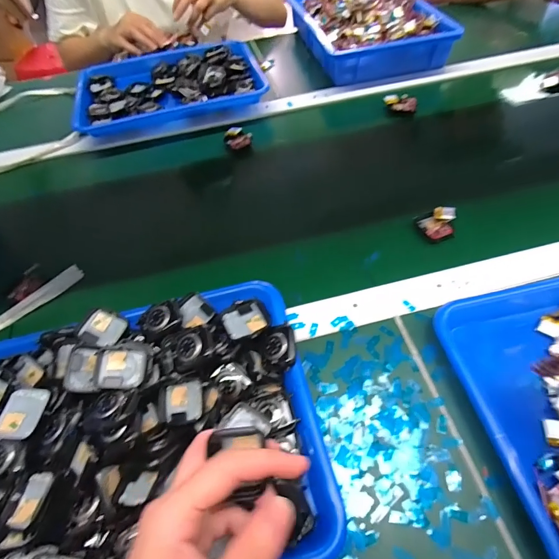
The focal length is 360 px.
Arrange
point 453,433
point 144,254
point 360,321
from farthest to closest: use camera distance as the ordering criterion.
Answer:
1. point 144,254
2. point 360,321
3. point 453,433

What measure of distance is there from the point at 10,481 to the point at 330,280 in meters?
0.444

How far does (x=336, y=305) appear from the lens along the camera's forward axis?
15.71 inches

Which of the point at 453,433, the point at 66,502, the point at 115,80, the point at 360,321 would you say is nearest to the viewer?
the point at 66,502

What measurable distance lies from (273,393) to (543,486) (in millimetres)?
227

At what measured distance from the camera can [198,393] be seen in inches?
12.14

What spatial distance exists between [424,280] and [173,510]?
1.109ft

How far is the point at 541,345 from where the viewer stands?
35.4cm

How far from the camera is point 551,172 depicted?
1182 millimetres

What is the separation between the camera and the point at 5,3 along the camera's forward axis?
1361 millimetres

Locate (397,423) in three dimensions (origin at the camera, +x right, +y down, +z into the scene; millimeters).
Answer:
(107, 130, 326)

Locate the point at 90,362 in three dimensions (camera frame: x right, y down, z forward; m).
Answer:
(-0.174, 0.077, 0.334)

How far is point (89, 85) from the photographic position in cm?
65.1

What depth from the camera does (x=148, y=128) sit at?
0.598 metres

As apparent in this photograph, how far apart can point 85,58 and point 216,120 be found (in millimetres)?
429

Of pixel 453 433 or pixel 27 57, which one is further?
pixel 27 57

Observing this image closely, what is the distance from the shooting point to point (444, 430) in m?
0.320

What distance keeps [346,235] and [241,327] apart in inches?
10.86

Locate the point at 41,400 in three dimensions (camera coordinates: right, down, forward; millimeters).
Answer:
(-202, 103, 306)

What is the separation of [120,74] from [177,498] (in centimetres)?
74.1

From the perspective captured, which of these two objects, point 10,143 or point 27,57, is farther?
point 27,57

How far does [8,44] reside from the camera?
1.421 meters

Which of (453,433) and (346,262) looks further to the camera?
(346,262)
